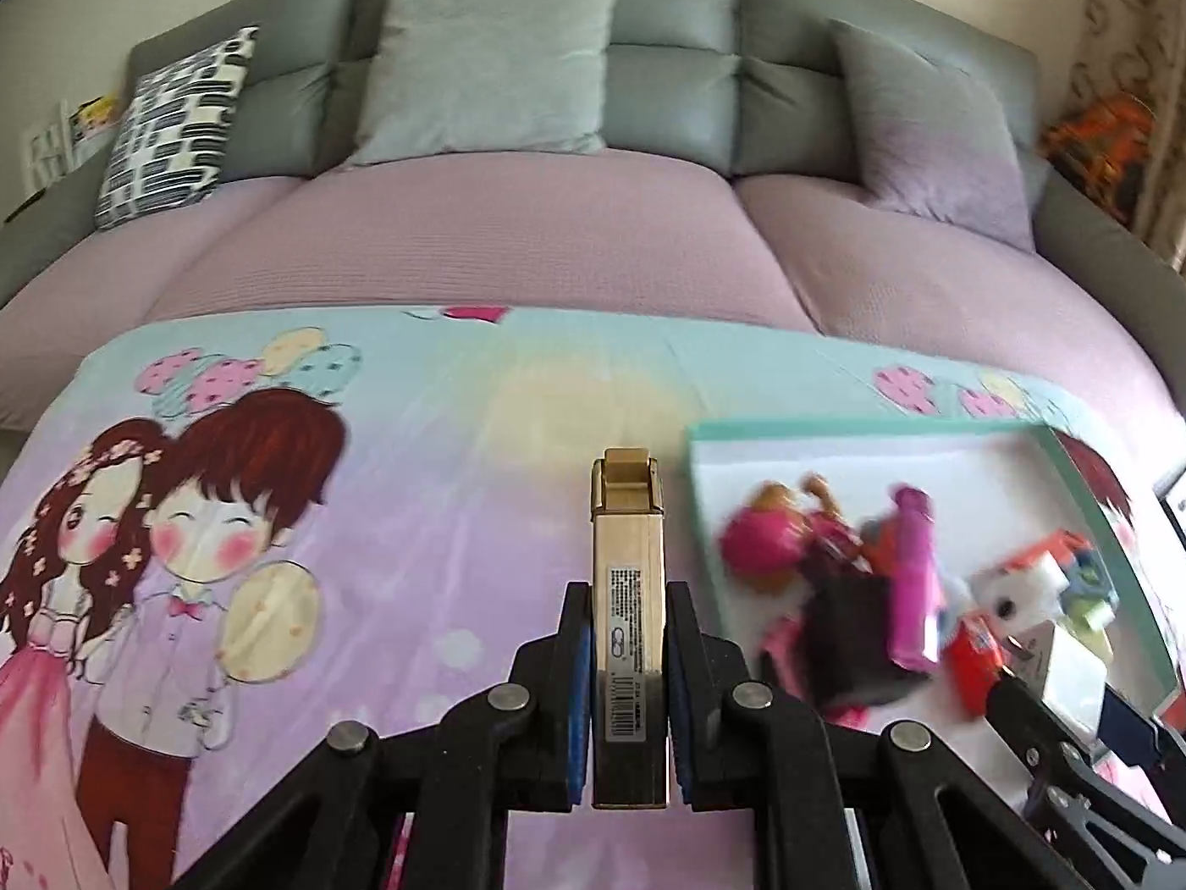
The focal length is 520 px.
estimated width of the gold lighter at pixel (630, 759) = 15 mm.
nearest pick (the gold lighter at pixel (630, 759), the cartoon-printed cloth at pixel (267, 526)) = The gold lighter.
